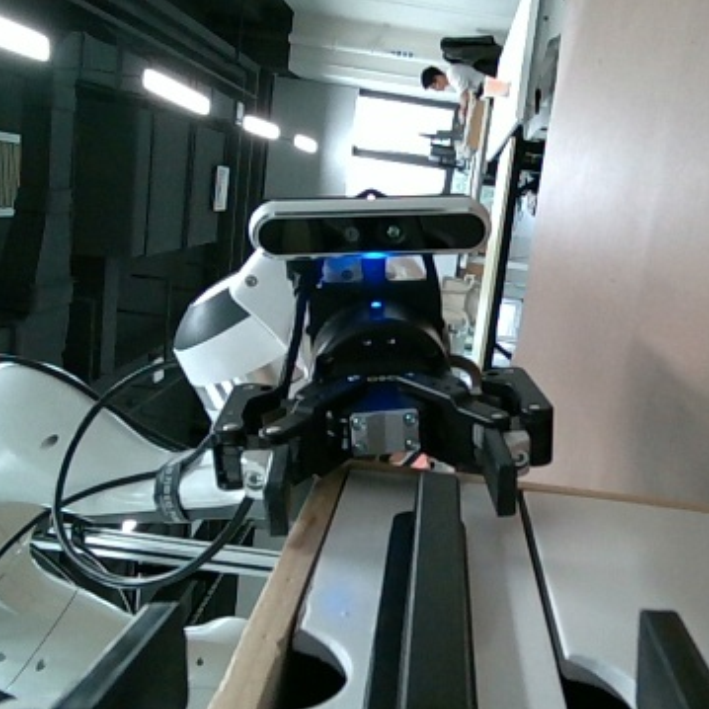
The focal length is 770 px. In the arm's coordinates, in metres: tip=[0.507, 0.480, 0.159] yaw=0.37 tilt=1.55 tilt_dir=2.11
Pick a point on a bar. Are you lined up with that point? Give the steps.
Bar: pixel (429, 642)
Where the gripper would land if lowered vertically: right of the picture
Offset right in the picture ≈ -0.009 m
Offset up in the picture ≈ 0.005 m
Picture right, in the arm's axes = (cos(yaw), sin(yaw)) = (cos(0.37), sin(0.37)) = (0.932, 0.362)
Picture up, in the arm's axes = (-sin(yaw), cos(yaw)) = (-0.362, 0.932)
Move = offset right · picture right + offset up · picture up = -0.009 · (0.932, 0.362) + 0.005 · (-0.362, 0.932) = (-0.010, 0.001) m
New position = tip + move = (0.507, 0.480) + (-0.010, 0.001) = (0.497, 0.481) m
Length of the move = √((-0.010)² + 0.001²) = 0.010 m
Lined up (within 0.02 m)? 0.010 < 0.02, so yes
